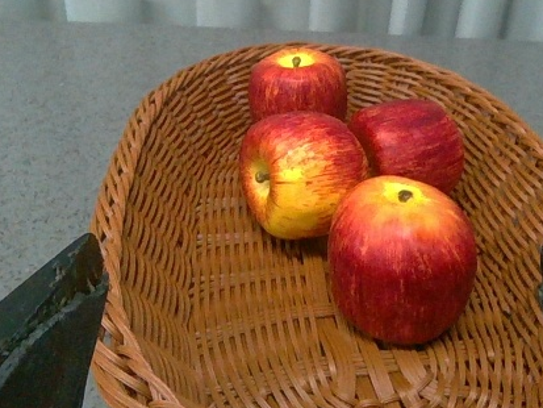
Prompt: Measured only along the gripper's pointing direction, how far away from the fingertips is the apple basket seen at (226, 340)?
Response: Measured along the approach axis, the fingertips are short of the apple basket seen at (226, 340) by 3.3 in.

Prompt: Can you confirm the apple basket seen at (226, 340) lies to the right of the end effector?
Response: no

